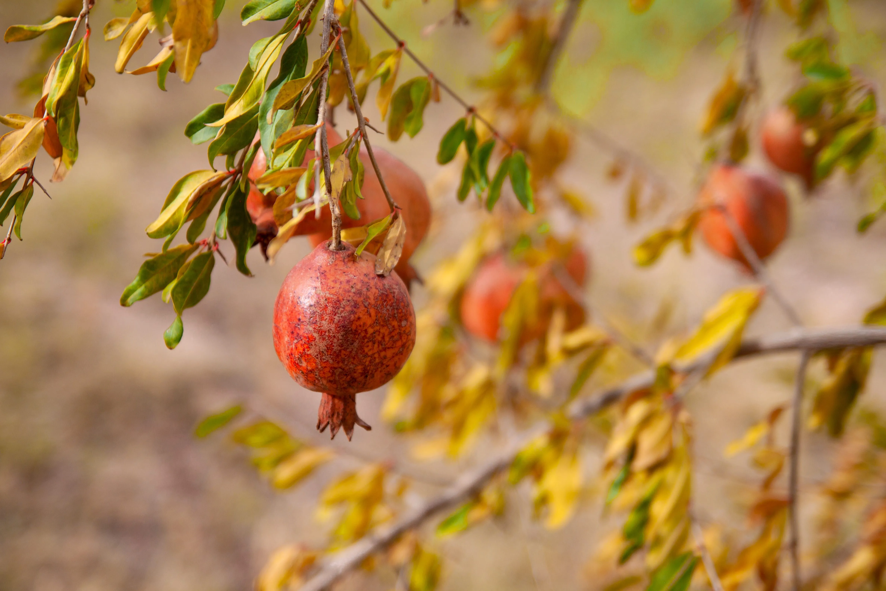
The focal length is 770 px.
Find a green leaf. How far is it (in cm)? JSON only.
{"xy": [284, 75], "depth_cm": 38.1}
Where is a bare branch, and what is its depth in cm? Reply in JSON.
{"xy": [363, 120], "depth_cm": 35.2}
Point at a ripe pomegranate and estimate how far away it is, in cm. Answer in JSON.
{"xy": [341, 330], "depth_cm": 34.1}
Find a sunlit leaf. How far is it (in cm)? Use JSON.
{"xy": [156, 274], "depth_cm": 39.6}
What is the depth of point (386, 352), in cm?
35.1
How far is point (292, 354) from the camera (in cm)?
35.1
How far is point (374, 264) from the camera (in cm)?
35.7
